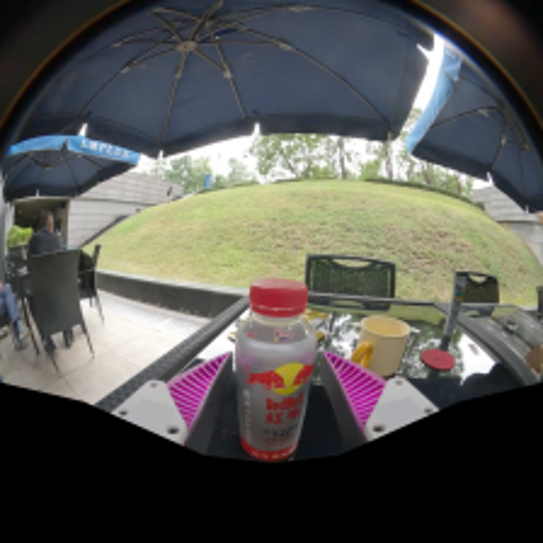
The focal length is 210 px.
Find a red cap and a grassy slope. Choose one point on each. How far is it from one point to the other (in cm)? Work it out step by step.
Red cap: at (279, 299), depth ≈ 13.3 cm
Grassy slope: at (199, 250), depth ≈ 368.2 cm
Offset in the image plane ≈ 136.0 cm
Depth offset = 368.2 − 13.3 = 354.9 cm
Straight-line distance = √(offset in the image plane² + depth offset²) = √(136.0² + 354.9²) = 380.1 cm
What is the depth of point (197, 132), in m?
1.827
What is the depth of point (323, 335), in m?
0.431
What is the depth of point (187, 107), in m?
1.431
